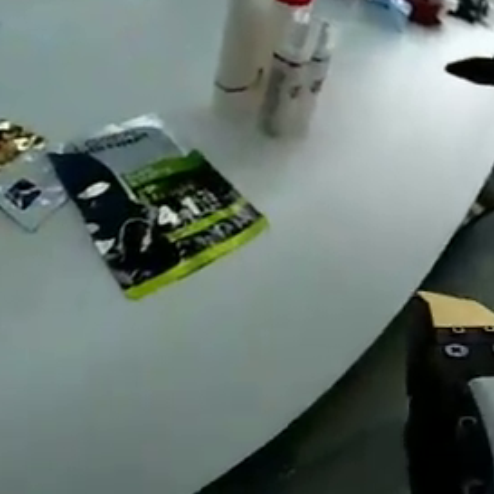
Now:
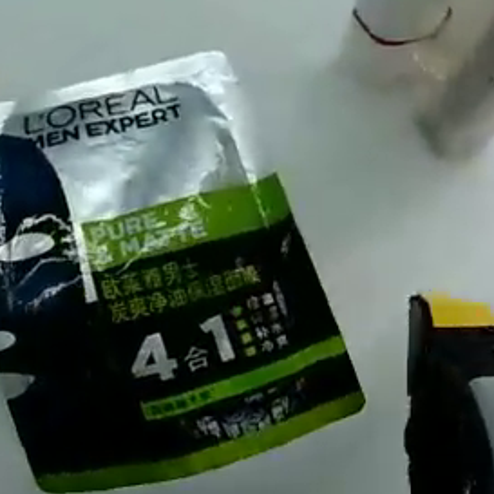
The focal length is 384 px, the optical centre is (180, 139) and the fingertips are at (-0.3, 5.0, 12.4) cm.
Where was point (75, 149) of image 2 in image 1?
[106, 153]
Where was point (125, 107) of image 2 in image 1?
[122, 137]
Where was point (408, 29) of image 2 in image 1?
[242, 82]
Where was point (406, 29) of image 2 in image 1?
[241, 82]
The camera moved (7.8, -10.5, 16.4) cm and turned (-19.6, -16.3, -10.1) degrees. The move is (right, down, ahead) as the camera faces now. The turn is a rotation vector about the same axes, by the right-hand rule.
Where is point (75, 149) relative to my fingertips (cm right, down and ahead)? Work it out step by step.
Same point in image 1: (106, 153)
Lens distortion: small
With the camera's turn undone = (106, 153) rotated by (19.6, 16.3, 10.1) degrees = (227, 14)
Shift in x = 227 - 75 = 152 px
Pixels from centre = 227 - 180 = 47 px
Depth = (focal length × move right - pixels from centre × move ahead) / shift = (384 × 7.8 - 47 × 16.4) / 152 = (2995.2 - 770.8) / 152 = 2224.4 / 152 = 14.6 cm
Right of the camera ≈ -4.2 cm
Down from the camera ≈ 0.4 cm
From the fingertips = (right, down, depth) - fingertips = (-4.2, 0.4, 14.6) - (-0.3, 5.0, 12.4) = (-3.9, -4.6, 2.2) cm
Between the fingers? no
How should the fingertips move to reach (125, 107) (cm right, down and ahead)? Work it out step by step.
Same point in image 1: (122, 137)
Lens distortion: small
With the camera's turn undone = (122, 137) rotated by (19.6, 16.3, 10.1) degrees = (246, -1)
Shift in x = 246 - 125 = 121 px
Pixels from centre = 246 - 180 = 66 px
Depth = (focal length × move right - pixels from centre × move ahead) / shift = (384 × 7.8 - 66 × 16.4) / 121 = (2995.2 - 1082.4) / 121 = 1912.8 / 121 = 15.8 cm
Right of the camera = (x - centre x) × depth / focal length = (125 - 180) × 15.8 / 384 = -2.3 cm
Down from the camera = (y - centre y) × depth / focal length = (107 - 139) × 15.8 / 384 = -1.3 cm
From the fingertips = (right, down, depth) - fingertips = (-2.3, -1.3, 15.8) - (-0.3, 5.0, 12.4) = (-2.0, -6.3, 3.4) cm
Between the fingers? no
